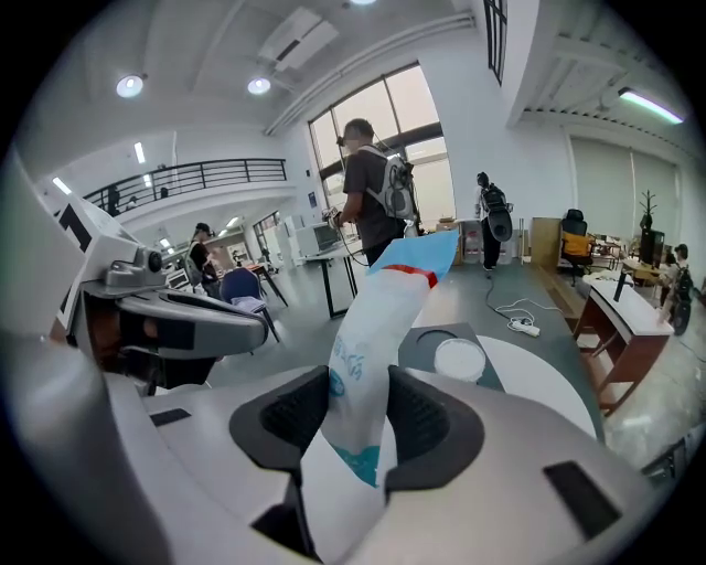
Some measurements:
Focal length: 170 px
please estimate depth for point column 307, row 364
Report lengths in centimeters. Approx. 128.4 cm.
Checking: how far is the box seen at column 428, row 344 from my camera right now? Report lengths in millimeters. Approx. 287 mm.
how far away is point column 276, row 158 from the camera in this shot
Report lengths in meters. Approx. 4.306 m.
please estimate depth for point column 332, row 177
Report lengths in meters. Approx. 4.305 m.
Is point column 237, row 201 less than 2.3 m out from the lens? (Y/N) N.
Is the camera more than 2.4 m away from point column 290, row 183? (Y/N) Y.
